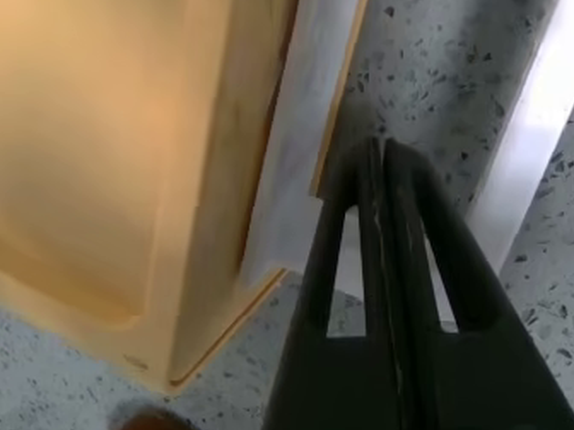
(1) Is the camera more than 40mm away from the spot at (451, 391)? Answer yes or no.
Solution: yes
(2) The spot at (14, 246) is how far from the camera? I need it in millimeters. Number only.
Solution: 128
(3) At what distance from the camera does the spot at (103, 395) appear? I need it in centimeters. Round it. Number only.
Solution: 26
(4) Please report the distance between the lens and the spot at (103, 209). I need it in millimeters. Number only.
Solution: 112
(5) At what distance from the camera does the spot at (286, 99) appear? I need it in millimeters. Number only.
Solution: 115
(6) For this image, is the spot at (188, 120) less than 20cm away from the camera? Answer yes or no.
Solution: yes
